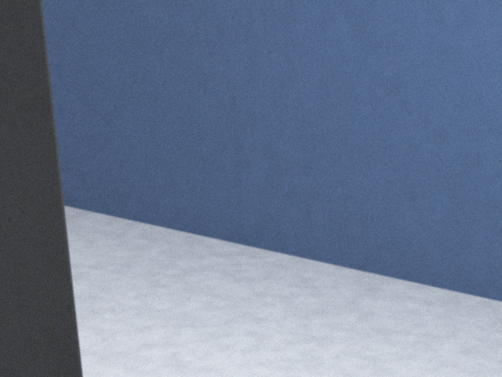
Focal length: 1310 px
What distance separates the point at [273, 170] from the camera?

4.7 m

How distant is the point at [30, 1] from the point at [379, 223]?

3.9 m

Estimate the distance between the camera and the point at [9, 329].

0.6 m

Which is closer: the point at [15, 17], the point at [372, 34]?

the point at [15, 17]

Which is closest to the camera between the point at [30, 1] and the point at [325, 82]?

the point at [30, 1]

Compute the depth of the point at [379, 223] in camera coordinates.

4.5 m

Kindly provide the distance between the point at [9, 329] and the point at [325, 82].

4.0 m

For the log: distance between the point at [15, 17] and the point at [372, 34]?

3.8 m

